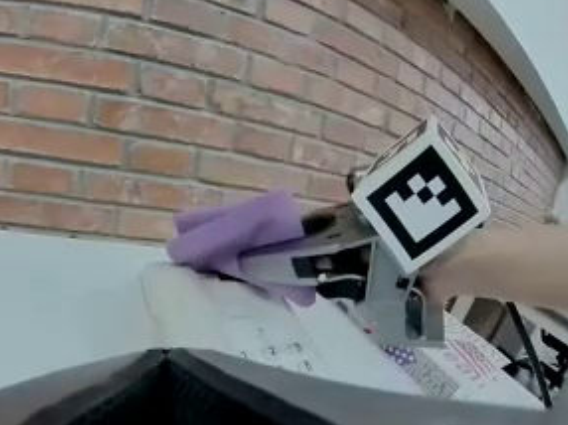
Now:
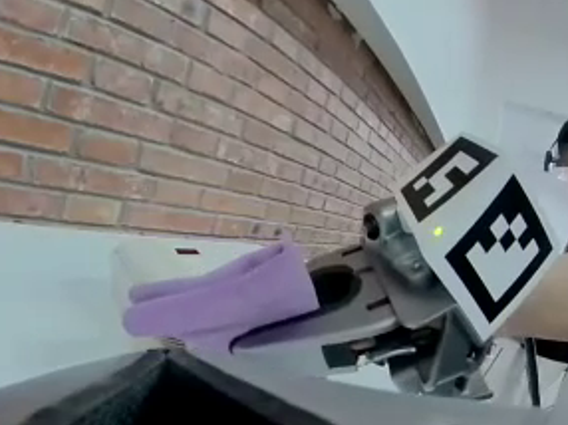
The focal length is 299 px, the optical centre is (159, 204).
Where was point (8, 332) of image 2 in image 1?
[20, 353]
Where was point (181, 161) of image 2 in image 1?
[249, 168]
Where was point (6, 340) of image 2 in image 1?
[15, 361]
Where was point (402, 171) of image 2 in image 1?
[521, 169]
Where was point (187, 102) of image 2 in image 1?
[250, 101]
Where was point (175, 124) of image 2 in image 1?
[238, 126]
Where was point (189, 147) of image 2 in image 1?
[257, 152]
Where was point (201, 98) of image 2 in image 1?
[267, 95]
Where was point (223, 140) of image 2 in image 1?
[298, 140]
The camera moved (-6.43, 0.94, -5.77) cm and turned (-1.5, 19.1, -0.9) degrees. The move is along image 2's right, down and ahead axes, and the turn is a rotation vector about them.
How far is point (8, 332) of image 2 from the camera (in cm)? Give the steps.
Match in image 1: (20, 353)
Lens distortion: too large to triangulate
Depth ≈ 25.3 cm
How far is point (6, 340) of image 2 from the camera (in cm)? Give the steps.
Match in image 1: (15, 361)
Lens distortion: too large to triangulate
Depth ≈ 24.3 cm
